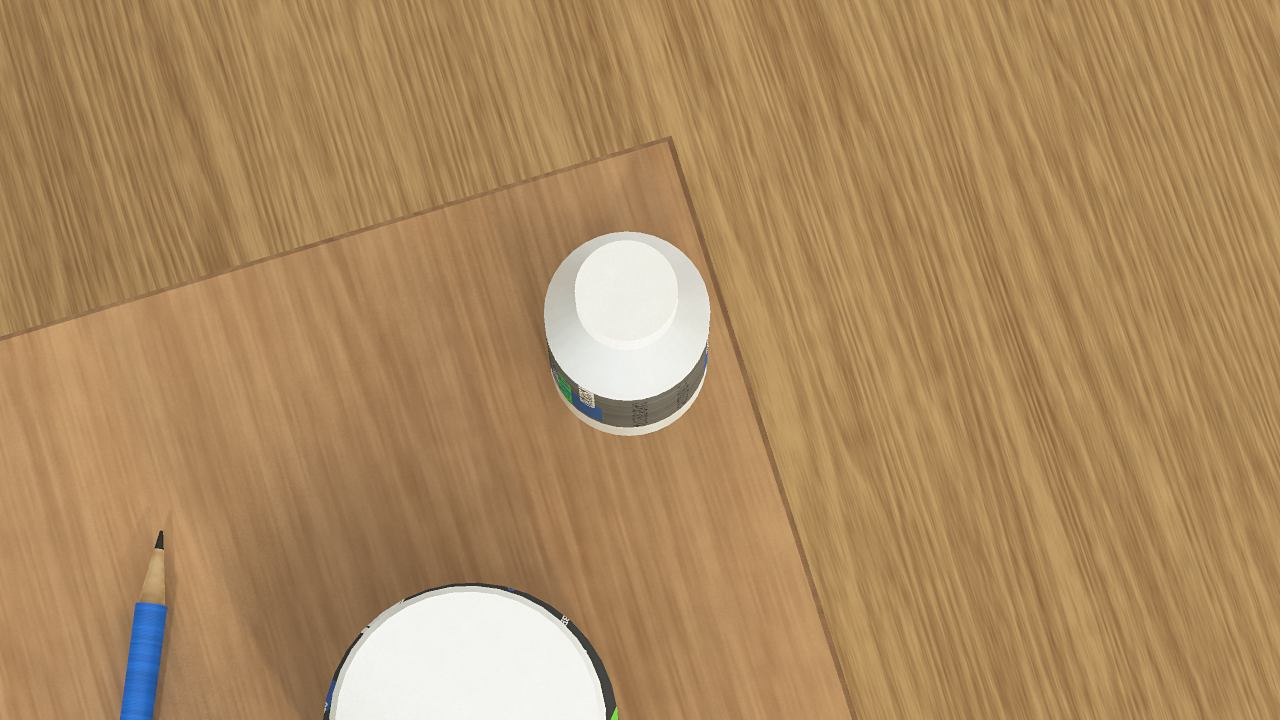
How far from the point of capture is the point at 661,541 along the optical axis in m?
1.207

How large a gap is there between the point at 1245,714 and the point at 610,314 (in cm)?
98.0

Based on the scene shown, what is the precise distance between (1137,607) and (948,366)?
0.533ft

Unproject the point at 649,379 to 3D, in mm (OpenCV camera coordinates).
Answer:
(3, 6, 1142)

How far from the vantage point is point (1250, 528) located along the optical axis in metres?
2.040

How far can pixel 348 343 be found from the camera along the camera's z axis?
4.003 feet

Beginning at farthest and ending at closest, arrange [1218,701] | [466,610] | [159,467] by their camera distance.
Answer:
[1218,701], [159,467], [466,610]

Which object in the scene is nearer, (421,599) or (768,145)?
(421,599)

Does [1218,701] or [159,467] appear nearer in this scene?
[159,467]

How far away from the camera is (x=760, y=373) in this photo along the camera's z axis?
6.749 ft

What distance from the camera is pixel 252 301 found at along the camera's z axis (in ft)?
4.012

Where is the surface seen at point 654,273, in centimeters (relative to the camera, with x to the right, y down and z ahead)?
(0.4, -2.5, 112.1)

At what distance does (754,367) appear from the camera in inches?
81.01

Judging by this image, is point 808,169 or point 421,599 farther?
point 808,169

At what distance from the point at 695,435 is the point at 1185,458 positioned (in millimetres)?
877

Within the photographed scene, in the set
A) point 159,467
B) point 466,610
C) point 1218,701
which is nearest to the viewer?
point 466,610

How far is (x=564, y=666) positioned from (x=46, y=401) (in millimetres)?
214

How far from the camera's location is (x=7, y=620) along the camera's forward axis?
1.203 meters

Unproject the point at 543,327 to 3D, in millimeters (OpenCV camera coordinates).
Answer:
(-31, -10, 1221)

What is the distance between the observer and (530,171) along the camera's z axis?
207.9 cm

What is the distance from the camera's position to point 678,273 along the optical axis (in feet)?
3.742

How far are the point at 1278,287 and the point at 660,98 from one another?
0.348 m
